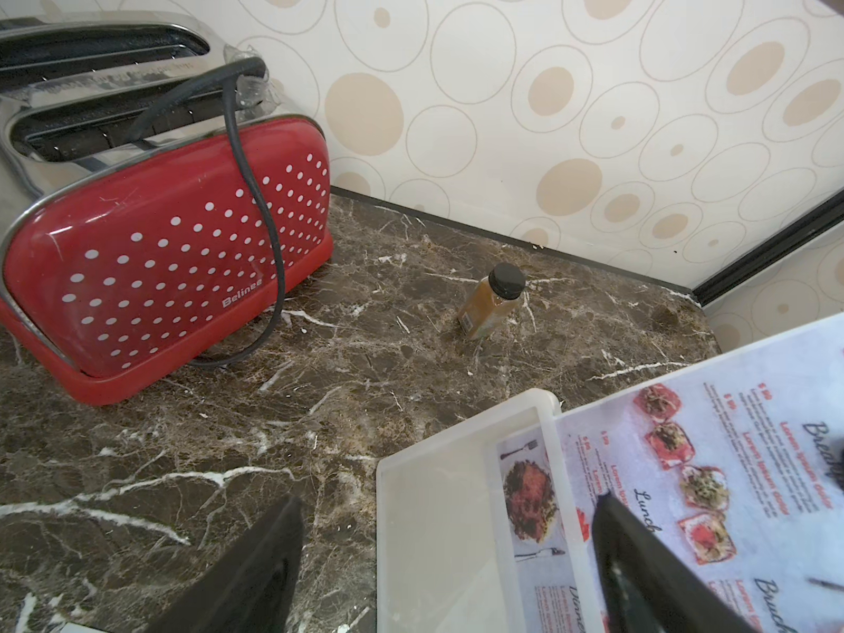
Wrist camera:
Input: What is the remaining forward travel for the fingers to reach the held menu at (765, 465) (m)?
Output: 0.031 meters
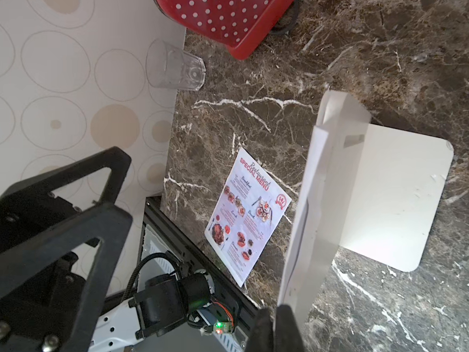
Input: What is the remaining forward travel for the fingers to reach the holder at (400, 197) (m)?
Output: 0.197 meters
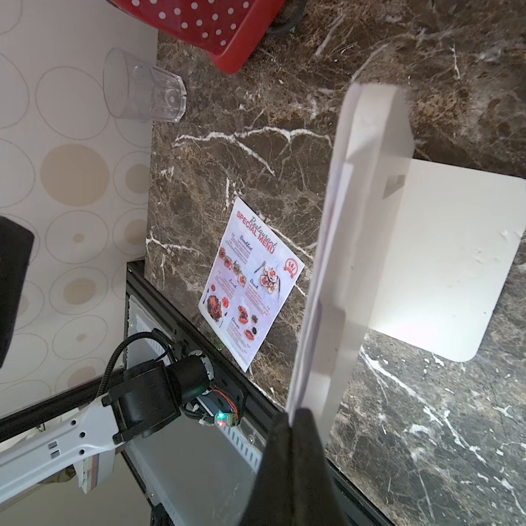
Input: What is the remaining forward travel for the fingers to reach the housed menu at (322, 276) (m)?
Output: 0.014 meters
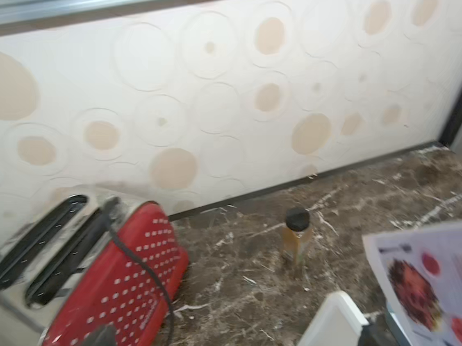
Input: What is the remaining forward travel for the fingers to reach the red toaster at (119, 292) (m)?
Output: 0.194 meters
